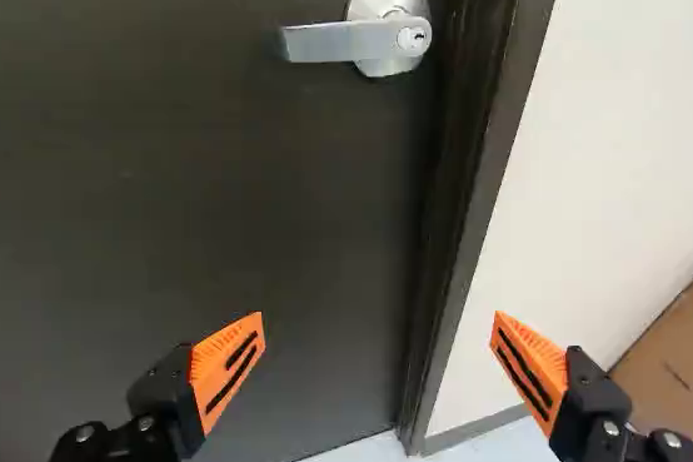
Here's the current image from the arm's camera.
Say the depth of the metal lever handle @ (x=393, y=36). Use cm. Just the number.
23.5

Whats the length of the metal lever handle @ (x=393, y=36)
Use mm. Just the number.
119

